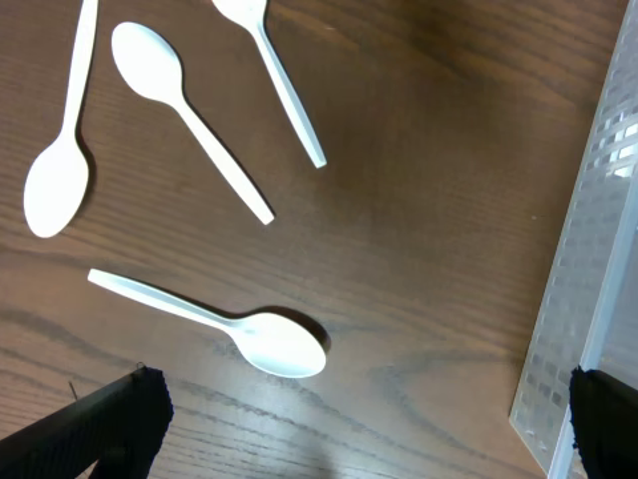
Operator: How much farther forward along the tool axis is the white plastic spoon at (59, 174) than the fingertips? Tell me briefly.
Robot: Approx. 7.8 inches.
Operator: is the white plastic spoon at (59, 174) left of the jaws
Robot: Yes
